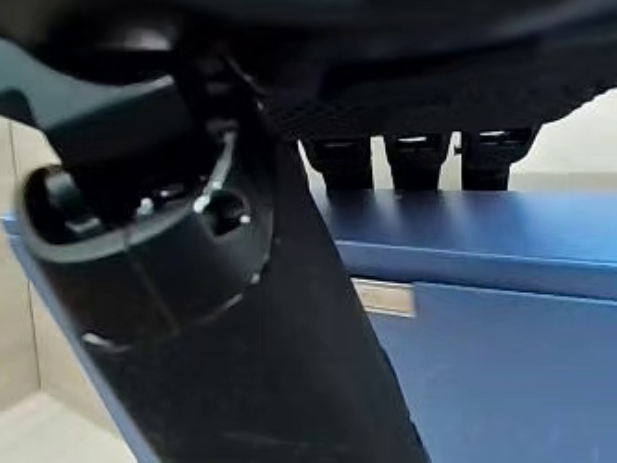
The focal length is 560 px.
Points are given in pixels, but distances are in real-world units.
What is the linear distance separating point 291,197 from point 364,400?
0.029 metres

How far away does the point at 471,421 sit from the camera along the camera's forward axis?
12.4 cm

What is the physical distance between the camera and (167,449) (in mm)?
69

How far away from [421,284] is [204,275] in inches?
2.59

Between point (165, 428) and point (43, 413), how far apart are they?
15.57 inches

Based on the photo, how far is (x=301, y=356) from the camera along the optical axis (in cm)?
6.5

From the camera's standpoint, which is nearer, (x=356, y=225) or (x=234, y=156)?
(x=234, y=156)

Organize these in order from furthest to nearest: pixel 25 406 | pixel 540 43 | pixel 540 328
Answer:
1. pixel 25 406
2. pixel 540 328
3. pixel 540 43

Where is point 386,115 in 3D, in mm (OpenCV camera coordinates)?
(10, -14, 71)

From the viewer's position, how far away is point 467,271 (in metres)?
0.108

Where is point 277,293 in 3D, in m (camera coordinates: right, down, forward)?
(-0.004, 0.007, 0.062)

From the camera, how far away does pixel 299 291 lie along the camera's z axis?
0.210ft

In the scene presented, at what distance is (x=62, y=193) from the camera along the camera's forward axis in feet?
0.211

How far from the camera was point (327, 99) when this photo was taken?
2.55 inches

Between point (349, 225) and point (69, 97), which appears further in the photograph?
point (349, 225)

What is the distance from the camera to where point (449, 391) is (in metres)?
0.122

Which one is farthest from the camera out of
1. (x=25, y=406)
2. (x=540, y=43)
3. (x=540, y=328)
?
(x=25, y=406)

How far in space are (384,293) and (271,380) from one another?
6.3 centimetres

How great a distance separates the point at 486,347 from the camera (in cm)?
11.3

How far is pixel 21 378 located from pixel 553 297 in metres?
0.408

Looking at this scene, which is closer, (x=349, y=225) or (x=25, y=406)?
(x=349, y=225)

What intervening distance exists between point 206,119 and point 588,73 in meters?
0.042

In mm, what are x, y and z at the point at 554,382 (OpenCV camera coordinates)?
(51, 31, 111)
